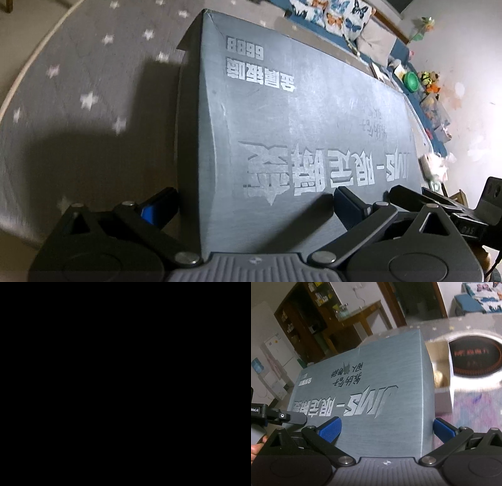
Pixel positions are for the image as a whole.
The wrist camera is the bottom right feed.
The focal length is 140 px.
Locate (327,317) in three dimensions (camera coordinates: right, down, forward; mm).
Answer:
(-1088, -1441, 2695)

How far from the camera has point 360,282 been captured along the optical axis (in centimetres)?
188.2

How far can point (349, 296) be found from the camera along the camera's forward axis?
211.7 centimetres

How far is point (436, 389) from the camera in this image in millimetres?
213

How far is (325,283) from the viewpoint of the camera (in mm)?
2101

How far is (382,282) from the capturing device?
1.783m

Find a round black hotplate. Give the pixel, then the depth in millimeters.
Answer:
[480,359], 301 millimeters

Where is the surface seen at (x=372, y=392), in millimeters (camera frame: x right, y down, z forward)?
(-4, 9, 145)

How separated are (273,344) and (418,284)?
3.899m

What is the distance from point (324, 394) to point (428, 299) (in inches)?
149.55

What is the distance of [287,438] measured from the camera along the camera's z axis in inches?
2.68

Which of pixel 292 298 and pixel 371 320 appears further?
pixel 292 298

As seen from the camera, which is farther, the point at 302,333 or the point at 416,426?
the point at 302,333

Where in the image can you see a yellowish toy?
(440, 378)

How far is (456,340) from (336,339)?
2893mm

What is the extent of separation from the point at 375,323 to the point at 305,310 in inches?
94.21

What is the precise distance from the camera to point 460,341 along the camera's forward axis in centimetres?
39.7

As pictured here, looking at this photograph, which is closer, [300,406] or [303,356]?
[300,406]

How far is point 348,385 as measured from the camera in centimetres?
17.0
